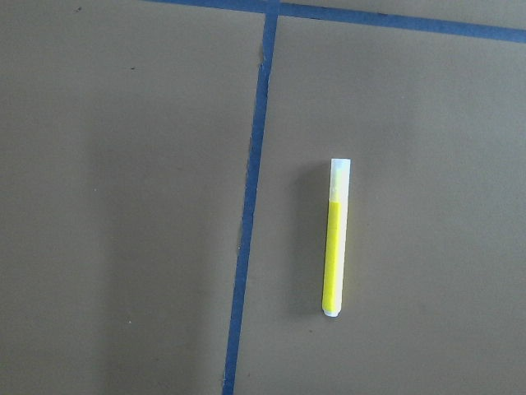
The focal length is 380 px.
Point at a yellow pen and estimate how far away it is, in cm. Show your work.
Location: (340, 166)
Edge pixels: (331, 316), (341, 158)
Span in pixels = √((341 - 331)² + (316 - 158)²) = 158 px
True span ≈ 13.3 cm
Distance = focal length × true span / span in pixels = 380 × 13.3 / 158 = 32.0 cm
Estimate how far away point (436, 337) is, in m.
0.33
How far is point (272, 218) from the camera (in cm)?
32.3
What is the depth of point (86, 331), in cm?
33.5
